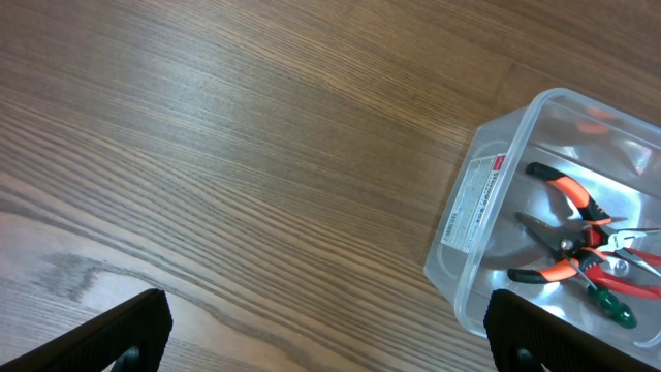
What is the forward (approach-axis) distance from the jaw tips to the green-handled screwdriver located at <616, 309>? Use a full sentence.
Counting only the direction the gripper points, the green-handled screwdriver located at <616, 309> is ahead of the jaw tips by 17.0 centimeters.
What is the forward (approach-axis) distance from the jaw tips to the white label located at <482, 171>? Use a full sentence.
Counting only the direction the gripper points, the white label located at <482, 171> is ahead of the jaw tips by 17.6 centimeters.
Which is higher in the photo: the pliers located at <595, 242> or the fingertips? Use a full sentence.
The pliers located at <595, 242> is higher in the photo.
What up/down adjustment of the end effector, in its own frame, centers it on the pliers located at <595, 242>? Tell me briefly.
Go 11.6 centimeters down.
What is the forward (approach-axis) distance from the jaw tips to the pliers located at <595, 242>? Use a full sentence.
Counting only the direction the gripper points, the pliers located at <595, 242> is ahead of the jaw tips by 19.3 centimeters.
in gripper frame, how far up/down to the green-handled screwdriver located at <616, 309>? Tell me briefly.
It's 17.9 centimeters down in the gripper's frame.
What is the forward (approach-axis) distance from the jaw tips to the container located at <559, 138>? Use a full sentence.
Counting only the direction the gripper points, the container located at <559, 138> is ahead of the jaw tips by 25.4 centimeters.
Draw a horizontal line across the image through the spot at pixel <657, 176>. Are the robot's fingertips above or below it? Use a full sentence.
In the image, the robot's fingertips are below the spot at pixel <657, 176>.
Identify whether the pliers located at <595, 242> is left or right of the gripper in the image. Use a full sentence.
Relative to the gripper, the pliers located at <595, 242> is on the right.
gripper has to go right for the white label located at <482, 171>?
Yes.
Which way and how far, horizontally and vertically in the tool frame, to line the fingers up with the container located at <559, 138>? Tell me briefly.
Shift 23.1 centimeters right and 3.2 centimeters down.
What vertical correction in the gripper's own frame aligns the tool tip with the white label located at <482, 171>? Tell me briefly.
It's 3.4 centimeters down.
